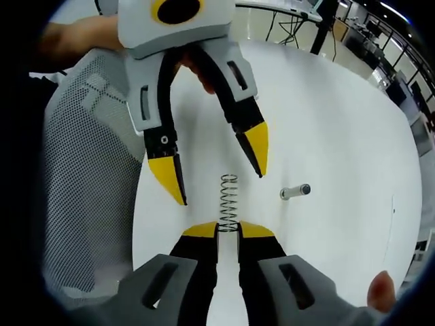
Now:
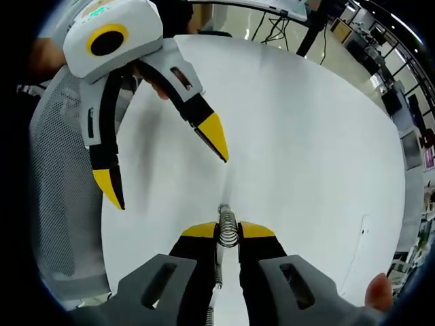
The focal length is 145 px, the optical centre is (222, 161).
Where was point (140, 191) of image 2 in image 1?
[190, 185]
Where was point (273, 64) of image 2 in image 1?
[297, 64]
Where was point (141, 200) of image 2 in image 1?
[192, 195]
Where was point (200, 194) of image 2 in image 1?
[260, 181]
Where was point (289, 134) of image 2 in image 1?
[326, 122]
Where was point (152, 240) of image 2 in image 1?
hidden
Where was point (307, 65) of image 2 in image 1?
[324, 63]
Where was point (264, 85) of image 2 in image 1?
[296, 81]
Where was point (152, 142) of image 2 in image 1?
[201, 132]
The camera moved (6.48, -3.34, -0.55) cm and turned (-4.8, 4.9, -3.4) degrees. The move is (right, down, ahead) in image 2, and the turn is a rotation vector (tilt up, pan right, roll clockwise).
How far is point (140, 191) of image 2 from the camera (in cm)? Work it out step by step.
Match in image 1: (190, 185)
Lens distortion: too large to triangulate
Depth ≈ 19.1 cm
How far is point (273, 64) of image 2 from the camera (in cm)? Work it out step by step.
Match in image 1: (297, 64)
Lens distortion: too large to triangulate
Depth ≈ 27.6 cm
